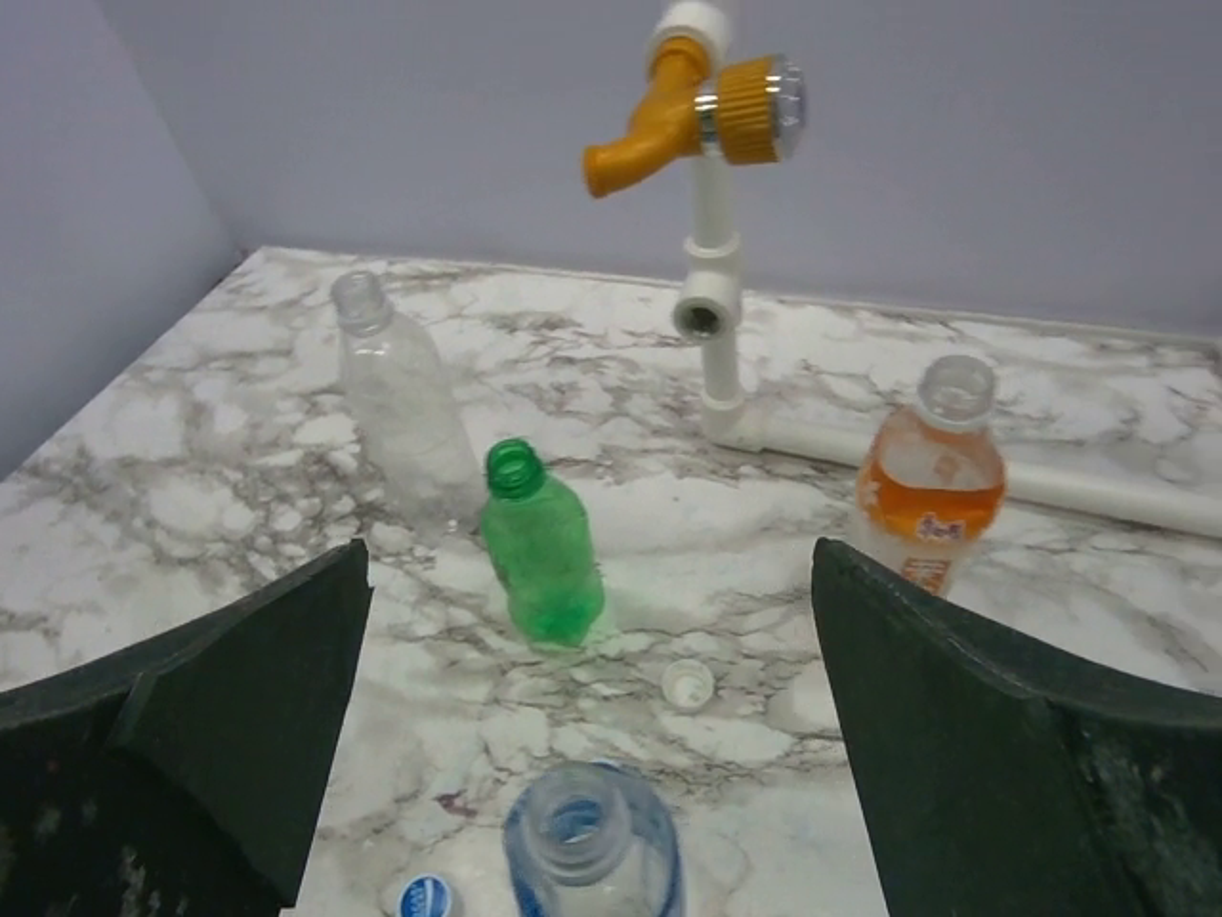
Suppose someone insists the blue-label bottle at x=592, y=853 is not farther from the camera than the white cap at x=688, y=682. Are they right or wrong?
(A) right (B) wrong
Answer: A
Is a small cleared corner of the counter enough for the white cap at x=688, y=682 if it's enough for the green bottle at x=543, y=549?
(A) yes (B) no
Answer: A
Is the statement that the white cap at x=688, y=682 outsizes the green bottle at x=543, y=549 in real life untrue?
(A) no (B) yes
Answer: B
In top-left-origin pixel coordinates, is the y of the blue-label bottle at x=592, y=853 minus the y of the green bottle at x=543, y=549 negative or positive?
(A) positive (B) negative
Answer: A
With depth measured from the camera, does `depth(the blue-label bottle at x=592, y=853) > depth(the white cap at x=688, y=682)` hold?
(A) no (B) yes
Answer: A
